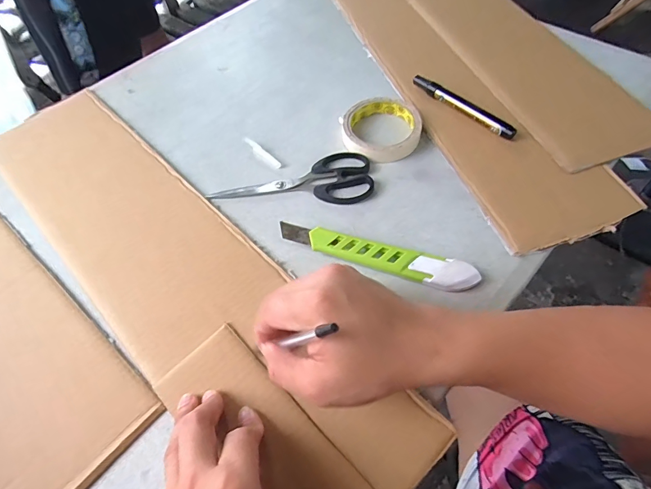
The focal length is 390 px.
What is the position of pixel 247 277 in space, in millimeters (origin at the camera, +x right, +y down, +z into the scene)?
(-73, 31, 369)

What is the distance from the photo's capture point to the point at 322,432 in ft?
0.952

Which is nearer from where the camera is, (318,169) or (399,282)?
(399,282)

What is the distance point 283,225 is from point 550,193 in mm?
275

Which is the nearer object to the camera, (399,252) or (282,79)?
(399,252)

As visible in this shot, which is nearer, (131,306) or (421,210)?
(131,306)

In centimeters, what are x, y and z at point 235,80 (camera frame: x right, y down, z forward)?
(-12.6, -22.9, 54.3)

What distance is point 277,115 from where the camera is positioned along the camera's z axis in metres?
0.493

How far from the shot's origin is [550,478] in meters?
0.432

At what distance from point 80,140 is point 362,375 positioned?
0.471 metres

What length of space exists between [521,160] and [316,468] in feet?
1.200

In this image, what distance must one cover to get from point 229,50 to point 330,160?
0.916 feet

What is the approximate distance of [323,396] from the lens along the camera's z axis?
0.757 ft

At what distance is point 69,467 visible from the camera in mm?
293

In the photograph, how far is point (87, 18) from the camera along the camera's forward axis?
3.518 feet

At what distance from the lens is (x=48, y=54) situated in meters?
0.988

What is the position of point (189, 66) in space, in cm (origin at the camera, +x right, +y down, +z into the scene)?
(-19.8, -26.0, 56.8)

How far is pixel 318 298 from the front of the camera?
0.233 meters

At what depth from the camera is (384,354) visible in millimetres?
235

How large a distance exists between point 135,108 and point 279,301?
415mm

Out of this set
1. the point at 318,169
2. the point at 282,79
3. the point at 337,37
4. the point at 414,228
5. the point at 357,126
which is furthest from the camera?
the point at 337,37

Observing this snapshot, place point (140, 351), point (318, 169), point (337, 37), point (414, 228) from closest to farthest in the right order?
point (140, 351)
point (414, 228)
point (318, 169)
point (337, 37)

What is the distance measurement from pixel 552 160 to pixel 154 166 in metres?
0.449
